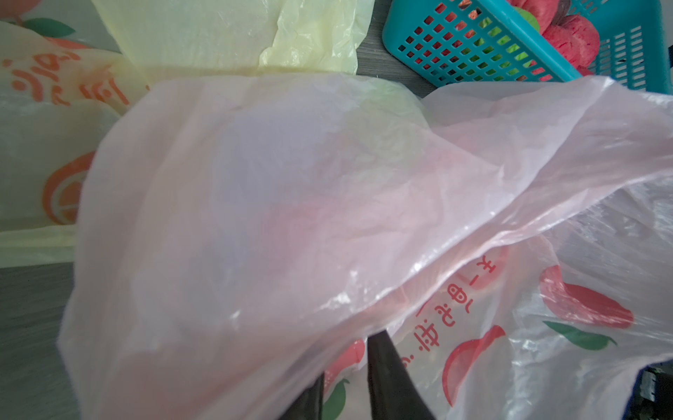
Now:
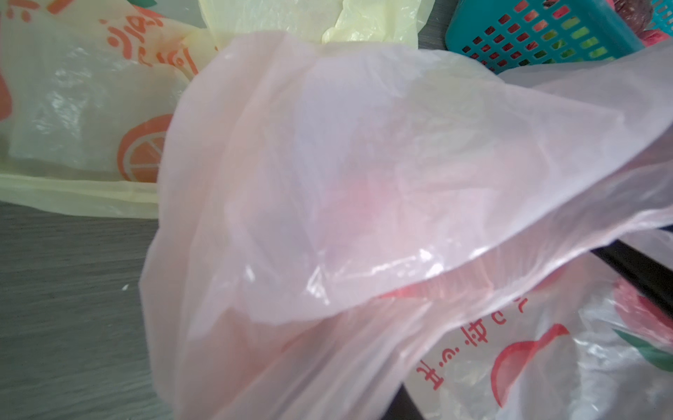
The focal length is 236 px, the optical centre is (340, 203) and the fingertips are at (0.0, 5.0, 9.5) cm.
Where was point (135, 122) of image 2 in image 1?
[60, 163]
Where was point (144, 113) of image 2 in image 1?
[69, 153]
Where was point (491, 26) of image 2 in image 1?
[420, 27]
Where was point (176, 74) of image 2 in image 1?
[101, 107]
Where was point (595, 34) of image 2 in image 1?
[515, 42]
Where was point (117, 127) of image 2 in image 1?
[38, 171]
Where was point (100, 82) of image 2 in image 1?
[9, 128]
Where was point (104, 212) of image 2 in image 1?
[32, 261]
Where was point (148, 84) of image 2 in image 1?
[68, 123]
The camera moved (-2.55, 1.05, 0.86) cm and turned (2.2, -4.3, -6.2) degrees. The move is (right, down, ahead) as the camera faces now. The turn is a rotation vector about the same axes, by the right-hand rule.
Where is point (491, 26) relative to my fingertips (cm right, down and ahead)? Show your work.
Match in image 1: (420, 27)
Lens distortion: small
Corrected for the turn = (420, 27) rotated by (-2.2, 4.3, 6.2) degrees = (456, 46)
Disparity in x = 456 - 491 = -35 px
Pixels from centre = 456 - 340 = 116 px
Depth = (focal length * move right - pixels from centre * move ahead) / disparity = (236 * (-2.55) - 116 * 0.86) / (-35) = (-601.8 - 99.76) / (-35) = -701.56 / (-35) = 20.0 cm
Right of the camera: about 12.8 cm
Down from the camera: about -14.1 cm
Offset = (right, down, depth) - fingertips = (12.8, -14.1, 20.0) - (0.0, 5.0, 9.5) = (12.8, -19.1, 10.5) cm
Would closing now pinch that exact spot? no
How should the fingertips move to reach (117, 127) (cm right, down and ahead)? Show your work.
Match in image 1: (38, 171)
Lens distortion: small
Corrected for the turn = (38, 171) rotated by (-2.2, 4.3, 6.2) degrees = (86, 154)
Disparity in x = 86 - 117 = -31 px
Pixels from centre = 86 - 340 = -254 px
Depth = (focal length * move right - pixels from centre * move ahead) / disparity = (236 * (-2.55) - (-254) * 0.86) / (-31) = (-601.8 - (-218.44)) / (-31) = -383.36 / (-31) = 12.4 cm
Right of the camera: about -11.8 cm
Down from the camera: about -3.8 cm
Offset = (right, down, depth) - fingertips = (-11.8, -3.8, 12.4) - (0.0, 5.0, 9.5) = (-11.8, -8.8, 2.9) cm
Would closing now pinch that exact spot? no
